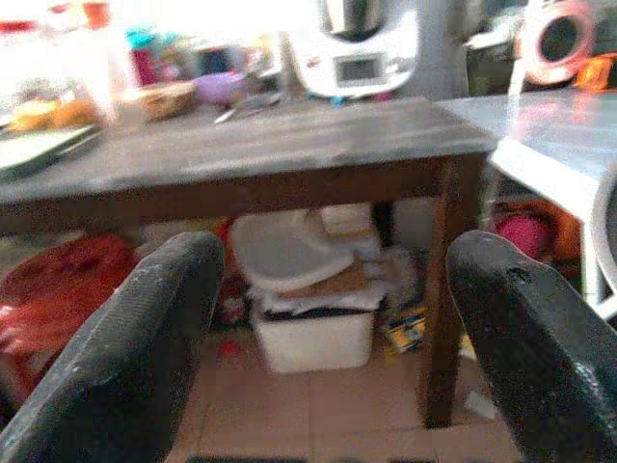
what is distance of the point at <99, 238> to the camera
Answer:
Looks like 918 millimeters.
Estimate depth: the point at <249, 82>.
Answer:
Maybe 1071 millimeters.
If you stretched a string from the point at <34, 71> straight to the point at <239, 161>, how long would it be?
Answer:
Approximately 814 millimeters.
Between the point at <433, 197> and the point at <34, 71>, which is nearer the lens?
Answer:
Closer: the point at <433, 197>
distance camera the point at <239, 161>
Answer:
564 millimeters from the camera.
